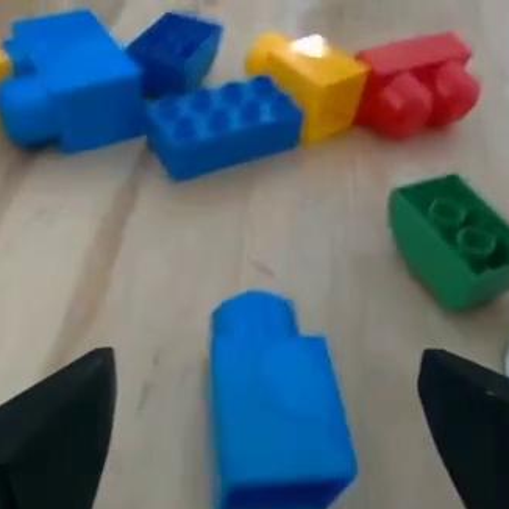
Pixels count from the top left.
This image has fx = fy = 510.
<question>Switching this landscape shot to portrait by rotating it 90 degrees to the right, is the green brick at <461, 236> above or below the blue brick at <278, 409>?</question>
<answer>below</answer>
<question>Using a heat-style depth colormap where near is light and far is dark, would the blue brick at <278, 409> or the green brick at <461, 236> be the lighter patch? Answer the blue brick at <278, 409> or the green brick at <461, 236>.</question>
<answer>the blue brick</answer>
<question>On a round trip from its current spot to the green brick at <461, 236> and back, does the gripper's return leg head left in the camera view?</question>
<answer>yes</answer>
